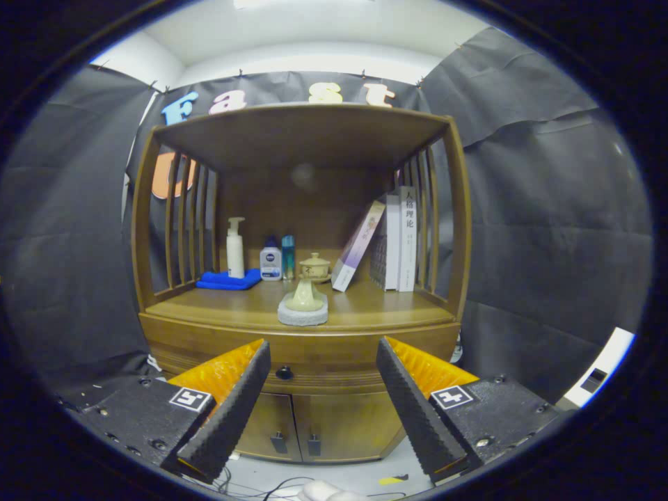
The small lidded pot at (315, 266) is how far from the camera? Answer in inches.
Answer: about 23.1in
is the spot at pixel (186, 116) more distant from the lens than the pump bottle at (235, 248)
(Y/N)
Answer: Y
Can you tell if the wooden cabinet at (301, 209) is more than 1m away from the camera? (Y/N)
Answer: N
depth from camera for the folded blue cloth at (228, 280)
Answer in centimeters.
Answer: about 50.2cm
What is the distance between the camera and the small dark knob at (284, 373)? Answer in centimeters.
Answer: about 27.9cm
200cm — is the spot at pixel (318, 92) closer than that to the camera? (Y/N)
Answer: Y
